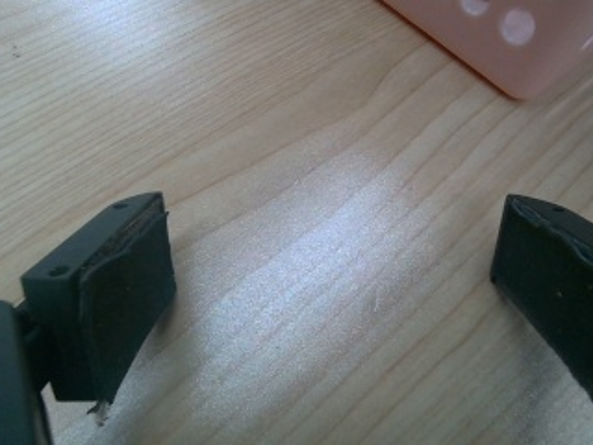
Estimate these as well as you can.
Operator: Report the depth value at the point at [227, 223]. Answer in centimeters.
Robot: 11.1 cm
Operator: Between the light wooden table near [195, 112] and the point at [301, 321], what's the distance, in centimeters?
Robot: 7.1 cm
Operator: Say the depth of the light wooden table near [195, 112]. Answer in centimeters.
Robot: 12.5 cm
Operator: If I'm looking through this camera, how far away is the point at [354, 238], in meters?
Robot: 0.109 m
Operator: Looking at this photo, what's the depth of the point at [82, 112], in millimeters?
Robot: 125 mm
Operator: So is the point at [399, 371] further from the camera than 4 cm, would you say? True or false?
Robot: true
